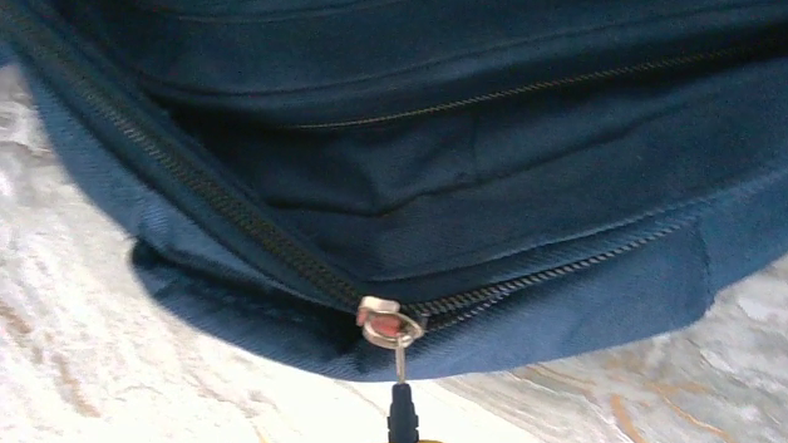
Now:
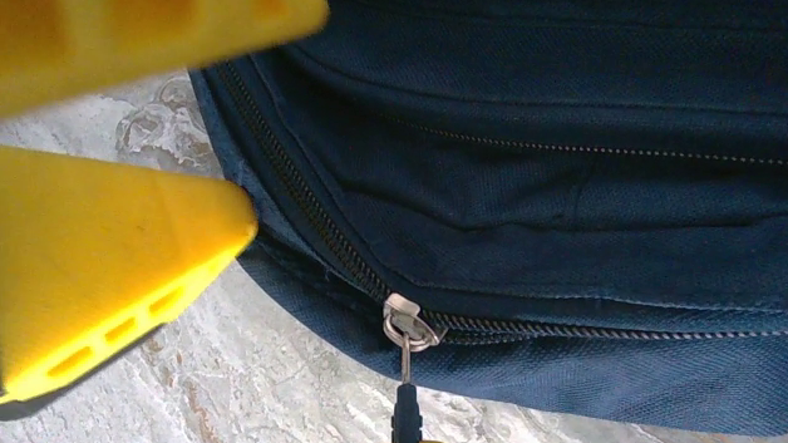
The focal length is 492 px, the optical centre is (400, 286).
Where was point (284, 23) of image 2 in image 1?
moved
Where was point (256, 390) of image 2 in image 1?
[121, 354]
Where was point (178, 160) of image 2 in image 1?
[34, 151]
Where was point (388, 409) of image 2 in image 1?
[238, 354]
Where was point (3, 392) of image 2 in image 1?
out of view
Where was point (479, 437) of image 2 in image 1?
hidden
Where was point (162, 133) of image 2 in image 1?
[16, 128]
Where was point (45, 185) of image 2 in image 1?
out of view
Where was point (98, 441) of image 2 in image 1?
out of view
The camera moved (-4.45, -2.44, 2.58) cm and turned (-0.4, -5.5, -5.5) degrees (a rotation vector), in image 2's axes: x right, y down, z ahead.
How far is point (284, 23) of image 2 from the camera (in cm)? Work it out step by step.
Same point in image 1: it moved, so can't triangulate
Depth by eye ≈ 6.4 cm
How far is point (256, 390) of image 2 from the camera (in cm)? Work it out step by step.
Same point in image 1: (121, 354)
Lens distortion: small
Without the rotation = (121, 354) rotated by (0.4, 5.5, 5.5) degrees = (176, 324)
Shift in x = 176 - 256 = -80 px
Pixels from centre = 176 - 400 = -224 px
Depth = (focal length * move right - pixels from centre * move ahead) / shift = (492 * (-4.45) - (-224) * 2.58) / (-80) = (-2189.4 - (-577.92)) / (-80) = -1611.48 / (-80) = 20.1 cm
